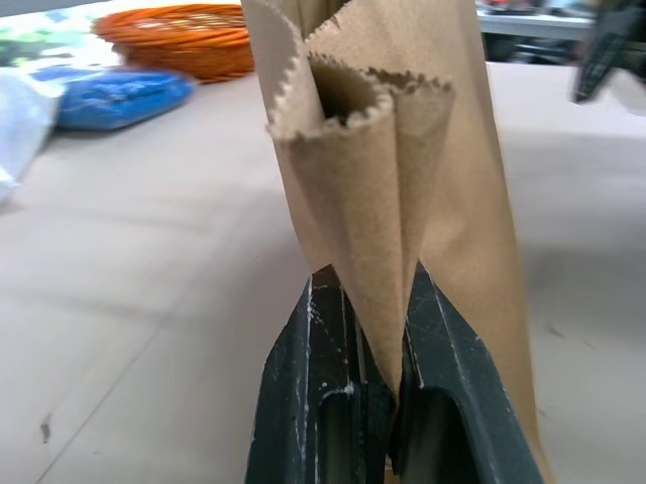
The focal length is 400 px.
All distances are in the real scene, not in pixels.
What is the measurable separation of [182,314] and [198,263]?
0.134ft

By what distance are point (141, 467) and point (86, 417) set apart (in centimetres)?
3.7

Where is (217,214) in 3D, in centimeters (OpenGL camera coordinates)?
(-7.7, 2.1, -29.0)

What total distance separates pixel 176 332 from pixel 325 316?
16.0cm

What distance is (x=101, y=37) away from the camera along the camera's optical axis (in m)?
0.51

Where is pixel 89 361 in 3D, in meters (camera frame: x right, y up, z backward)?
(-0.113, -0.057, -0.191)

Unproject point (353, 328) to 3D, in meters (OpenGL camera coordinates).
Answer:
(0.005, -0.014, -0.066)

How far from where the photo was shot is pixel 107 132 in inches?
16.86

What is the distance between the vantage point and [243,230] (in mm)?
274

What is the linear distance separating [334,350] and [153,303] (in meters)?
0.19

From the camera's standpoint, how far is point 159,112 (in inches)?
18.23

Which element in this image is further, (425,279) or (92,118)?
(92,118)

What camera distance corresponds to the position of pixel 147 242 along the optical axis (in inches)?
10.40

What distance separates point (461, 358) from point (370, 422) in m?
0.02

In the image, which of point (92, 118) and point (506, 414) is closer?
point (506, 414)

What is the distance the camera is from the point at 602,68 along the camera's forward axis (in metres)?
0.15

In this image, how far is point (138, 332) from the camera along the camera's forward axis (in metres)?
0.20

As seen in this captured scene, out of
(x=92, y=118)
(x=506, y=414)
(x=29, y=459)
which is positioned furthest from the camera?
(x=92, y=118)

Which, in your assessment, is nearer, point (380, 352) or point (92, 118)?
point (380, 352)

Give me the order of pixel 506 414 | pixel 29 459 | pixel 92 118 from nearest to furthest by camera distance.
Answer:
pixel 506 414
pixel 29 459
pixel 92 118

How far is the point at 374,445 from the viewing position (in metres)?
0.06

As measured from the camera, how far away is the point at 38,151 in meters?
0.39

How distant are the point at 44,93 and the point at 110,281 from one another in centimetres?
26.8
